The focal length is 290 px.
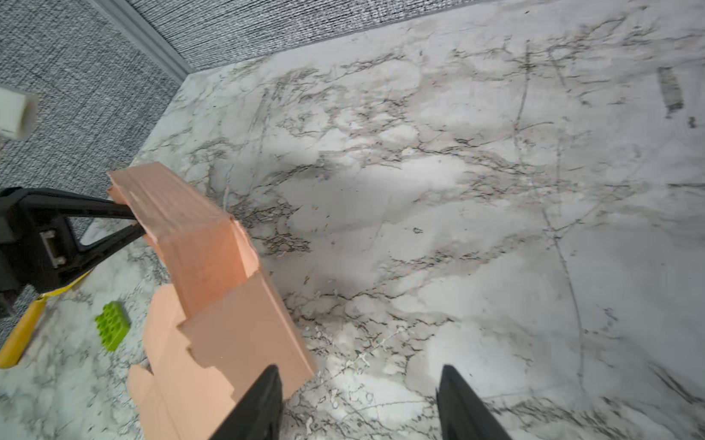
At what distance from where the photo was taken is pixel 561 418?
0.526ft

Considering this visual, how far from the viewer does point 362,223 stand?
281 millimetres

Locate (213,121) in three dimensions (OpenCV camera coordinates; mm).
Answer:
(-249, -167, 527)

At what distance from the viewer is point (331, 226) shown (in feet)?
0.97

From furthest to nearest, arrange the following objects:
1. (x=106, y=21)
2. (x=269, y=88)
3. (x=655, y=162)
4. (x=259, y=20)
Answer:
(x=106, y=21) → (x=259, y=20) → (x=269, y=88) → (x=655, y=162)

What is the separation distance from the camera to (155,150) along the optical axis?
0.59 m

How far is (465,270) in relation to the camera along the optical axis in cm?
21.9

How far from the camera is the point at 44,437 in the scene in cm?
36.8

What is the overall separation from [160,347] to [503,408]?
0.868 feet

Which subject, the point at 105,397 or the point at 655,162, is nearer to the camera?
the point at 655,162

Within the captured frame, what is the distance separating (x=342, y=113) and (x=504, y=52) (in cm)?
18.8

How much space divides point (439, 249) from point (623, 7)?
26.0 cm

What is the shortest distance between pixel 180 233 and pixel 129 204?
5.7cm

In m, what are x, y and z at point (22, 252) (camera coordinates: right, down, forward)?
(-0.238, 0.022, 0.215)

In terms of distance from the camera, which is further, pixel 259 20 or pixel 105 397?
pixel 259 20

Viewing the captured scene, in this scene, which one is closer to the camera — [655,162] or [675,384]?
[675,384]

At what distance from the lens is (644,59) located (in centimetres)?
22.0

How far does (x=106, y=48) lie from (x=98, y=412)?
0.67 meters

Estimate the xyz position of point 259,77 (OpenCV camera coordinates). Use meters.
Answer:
(-0.165, -0.238, 0.517)

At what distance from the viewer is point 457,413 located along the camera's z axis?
7.5cm

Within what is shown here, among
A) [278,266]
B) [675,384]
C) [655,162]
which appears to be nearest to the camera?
[675,384]

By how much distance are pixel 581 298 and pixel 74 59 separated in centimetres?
88.7

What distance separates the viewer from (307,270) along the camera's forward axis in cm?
28.8
